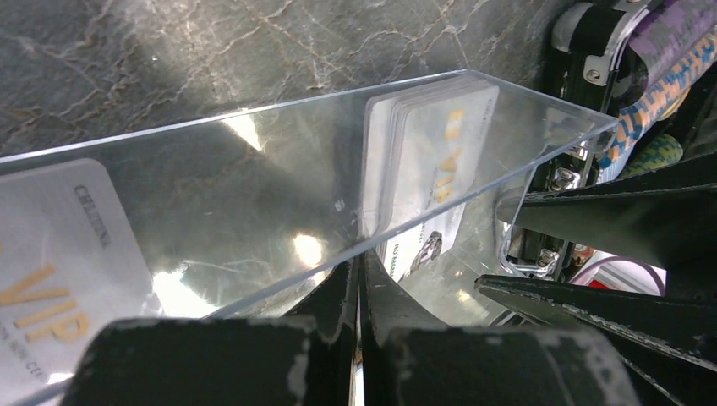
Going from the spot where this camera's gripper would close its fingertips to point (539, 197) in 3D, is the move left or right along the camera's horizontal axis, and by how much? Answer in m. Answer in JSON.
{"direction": "right", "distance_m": 0.079}

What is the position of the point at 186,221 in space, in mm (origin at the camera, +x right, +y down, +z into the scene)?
(-53, 5, 108)

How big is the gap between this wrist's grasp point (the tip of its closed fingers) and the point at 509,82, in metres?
0.105

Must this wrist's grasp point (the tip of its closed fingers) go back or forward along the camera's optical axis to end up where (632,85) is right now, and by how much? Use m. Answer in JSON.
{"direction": "forward", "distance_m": 0.021}

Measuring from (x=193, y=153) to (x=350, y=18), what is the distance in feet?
0.198

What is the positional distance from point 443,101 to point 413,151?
2.3cm

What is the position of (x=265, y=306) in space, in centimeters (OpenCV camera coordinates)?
(-4.1, 4.2, 15.1)

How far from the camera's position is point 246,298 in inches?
5.26

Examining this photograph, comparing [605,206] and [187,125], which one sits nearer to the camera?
[187,125]

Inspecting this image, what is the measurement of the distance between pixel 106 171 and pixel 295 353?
84mm

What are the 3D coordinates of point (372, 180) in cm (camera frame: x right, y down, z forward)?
(0.3, -0.9, 14.3)

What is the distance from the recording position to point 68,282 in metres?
0.089

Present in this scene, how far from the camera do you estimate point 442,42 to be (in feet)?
0.451

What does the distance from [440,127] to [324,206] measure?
0.055 metres

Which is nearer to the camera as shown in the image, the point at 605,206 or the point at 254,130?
the point at 254,130

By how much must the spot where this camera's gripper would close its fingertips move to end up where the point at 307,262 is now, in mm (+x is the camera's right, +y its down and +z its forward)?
(-22, 6, 3)

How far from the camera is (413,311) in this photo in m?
0.081

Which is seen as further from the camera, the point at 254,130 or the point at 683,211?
the point at 683,211

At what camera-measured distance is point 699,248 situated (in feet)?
0.468

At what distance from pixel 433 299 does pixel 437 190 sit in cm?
14.4

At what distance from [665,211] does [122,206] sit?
0.177 metres

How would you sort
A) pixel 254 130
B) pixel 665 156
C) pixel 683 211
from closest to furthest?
1. pixel 254 130
2. pixel 683 211
3. pixel 665 156

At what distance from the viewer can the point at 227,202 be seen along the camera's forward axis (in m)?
0.116

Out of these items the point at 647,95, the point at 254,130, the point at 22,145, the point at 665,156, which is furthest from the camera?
the point at 665,156

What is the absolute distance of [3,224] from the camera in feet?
0.252

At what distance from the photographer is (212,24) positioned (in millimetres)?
87

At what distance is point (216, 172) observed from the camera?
0.354ft
